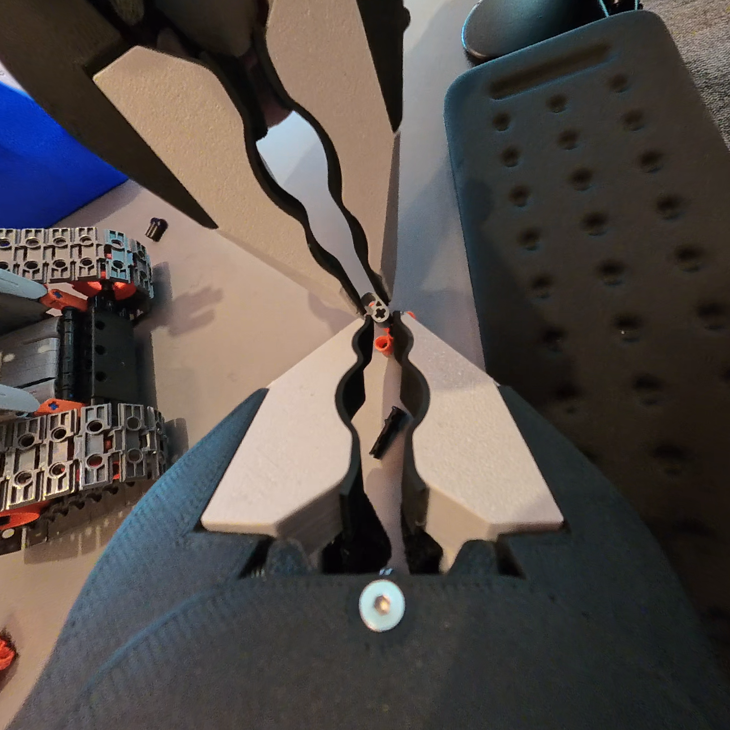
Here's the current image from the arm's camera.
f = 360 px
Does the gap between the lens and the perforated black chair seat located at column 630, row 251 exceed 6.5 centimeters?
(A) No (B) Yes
(B)
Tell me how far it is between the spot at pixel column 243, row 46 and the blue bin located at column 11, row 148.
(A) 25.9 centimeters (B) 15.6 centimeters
(A)
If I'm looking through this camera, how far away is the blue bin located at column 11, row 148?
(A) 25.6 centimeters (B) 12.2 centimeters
(A)
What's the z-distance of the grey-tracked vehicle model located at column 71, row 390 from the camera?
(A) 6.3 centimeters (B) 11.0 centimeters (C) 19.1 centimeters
(C)
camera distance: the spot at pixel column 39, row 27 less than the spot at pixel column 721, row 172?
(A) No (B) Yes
(B)
